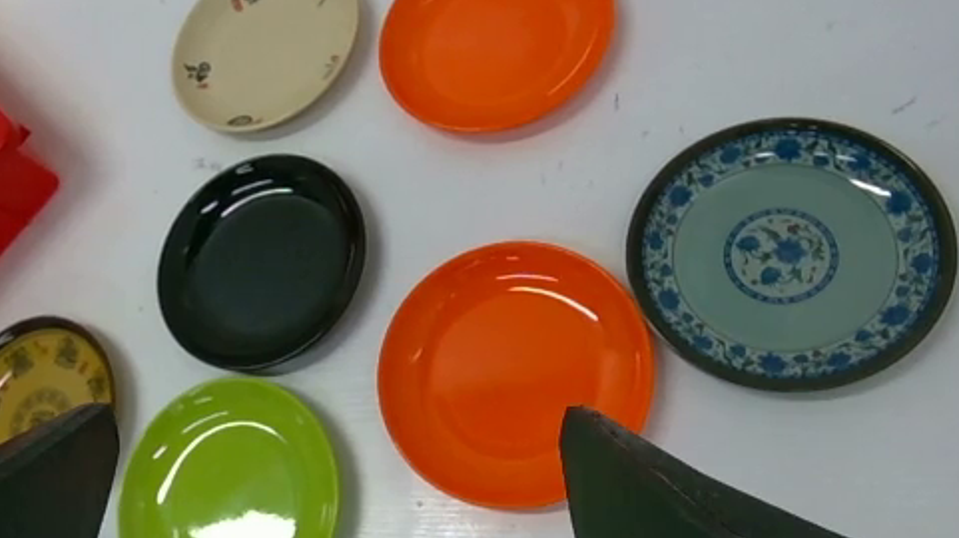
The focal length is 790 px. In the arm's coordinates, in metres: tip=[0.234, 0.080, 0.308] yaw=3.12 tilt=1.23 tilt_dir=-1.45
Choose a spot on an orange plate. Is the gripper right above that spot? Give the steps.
Orange plate: at (517, 331)
Spot straight below the gripper: (565, 534)
Offset right in the image ≈ -0.018 m
Offset up in the image ≈ 0.113 m
Image right, in the arm's axes = (cos(yaw), sin(yaw)) = (cos(3.12), sin(3.12)) = (-1.000, 0.022)
Image up, in the arm's axes = (-sin(yaw), cos(yaw)) = (-0.022, -1.000)
Move = offset right × image right + offset up × image up = -0.018 × (-1.000, 0.022) + 0.113 × (-0.022, -1.000) = (0.016, -0.113) m
Goal = tip + move = (0.234, 0.080) + (0.016, -0.113) = (0.250, -0.033) m
Length of the move = √(0.016² + (-0.113)²) = 0.114 m
Lined up (within 0.02 m)? 0.114 ≥ 0.02, so no
